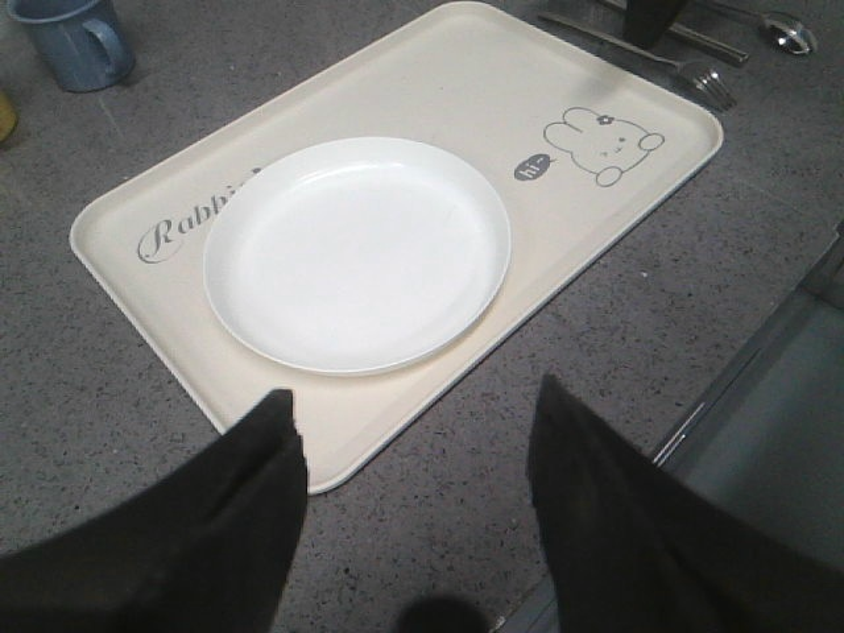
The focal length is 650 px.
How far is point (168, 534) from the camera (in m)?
0.071
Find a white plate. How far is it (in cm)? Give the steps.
Pixel: (359, 253)
Edges: (205, 255), (509, 255)
Apparent size = 509 - 205 = 304 px
Physical size ≈ 18.2 cm
Distance from the camera = focal length * physical size / apparent size = 650 * 18.2 / 304 = 38.9 cm
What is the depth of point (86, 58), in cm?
50.6
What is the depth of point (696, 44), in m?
0.508
